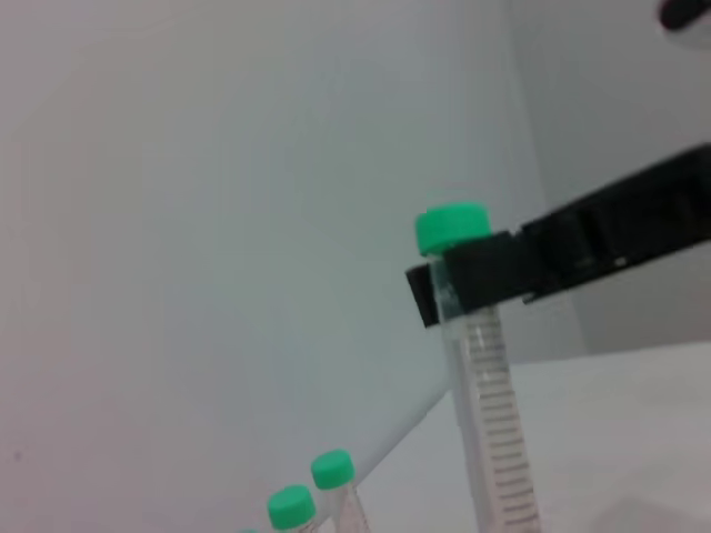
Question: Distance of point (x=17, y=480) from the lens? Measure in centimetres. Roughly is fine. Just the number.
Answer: 36

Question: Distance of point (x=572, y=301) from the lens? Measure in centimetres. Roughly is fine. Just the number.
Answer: 108

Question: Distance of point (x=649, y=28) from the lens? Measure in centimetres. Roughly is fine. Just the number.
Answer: 96

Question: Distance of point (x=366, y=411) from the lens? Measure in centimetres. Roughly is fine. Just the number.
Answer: 62

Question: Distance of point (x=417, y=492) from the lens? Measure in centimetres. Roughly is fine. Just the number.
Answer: 52

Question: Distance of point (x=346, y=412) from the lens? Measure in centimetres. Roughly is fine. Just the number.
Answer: 59

